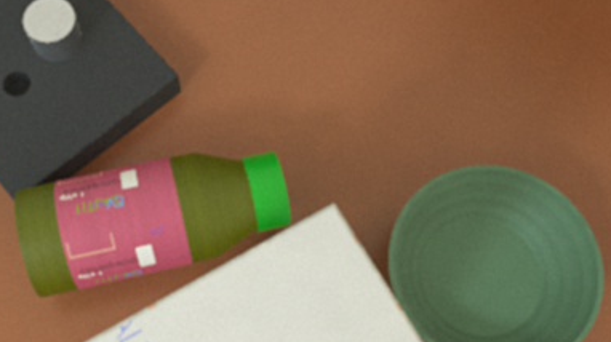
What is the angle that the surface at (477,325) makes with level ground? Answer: About 1 degree.
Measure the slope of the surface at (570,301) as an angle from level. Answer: About 48 degrees.
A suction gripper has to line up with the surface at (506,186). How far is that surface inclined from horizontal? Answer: About 55 degrees.
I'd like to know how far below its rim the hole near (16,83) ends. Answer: About 1 cm.
